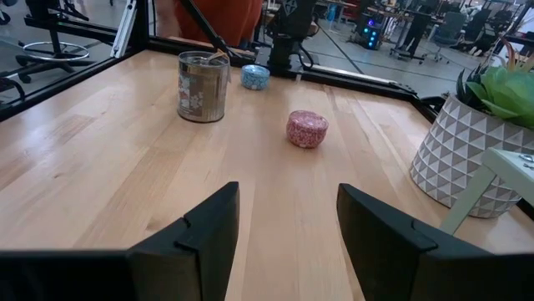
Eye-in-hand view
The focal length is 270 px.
1. Across, is the blue patterned round candle bigger than 0.03 m?
A: No B: Yes
B
2. Give me the depth of the blue patterned round candle.
A: 0.29 m B: 0.57 m
B
